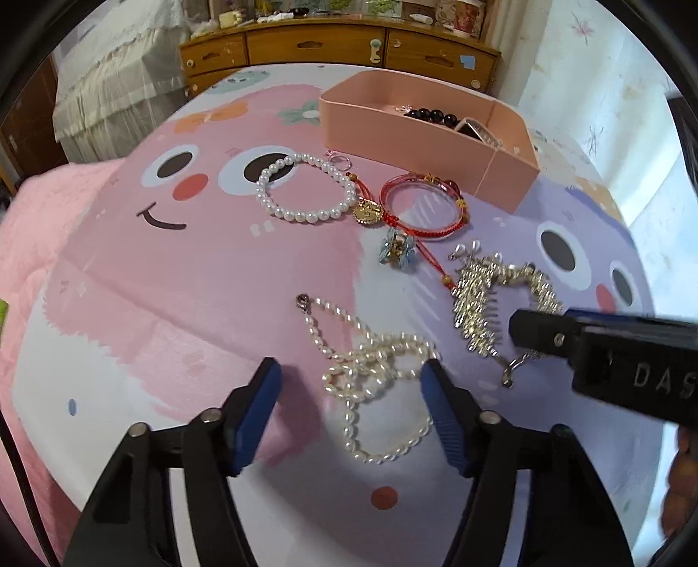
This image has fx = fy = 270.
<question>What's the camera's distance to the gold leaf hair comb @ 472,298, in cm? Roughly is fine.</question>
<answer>14 centimeters</answer>
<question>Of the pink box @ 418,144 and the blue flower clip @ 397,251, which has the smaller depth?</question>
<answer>the blue flower clip</answer>
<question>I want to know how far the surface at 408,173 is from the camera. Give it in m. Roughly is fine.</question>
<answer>0.18 meters</answer>
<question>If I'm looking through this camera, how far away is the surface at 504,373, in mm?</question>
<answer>124 millimeters</answer>
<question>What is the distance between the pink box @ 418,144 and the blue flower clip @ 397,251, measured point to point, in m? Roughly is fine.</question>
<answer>0.09 meters</answer>
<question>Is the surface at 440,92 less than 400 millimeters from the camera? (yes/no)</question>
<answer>yes</answer>
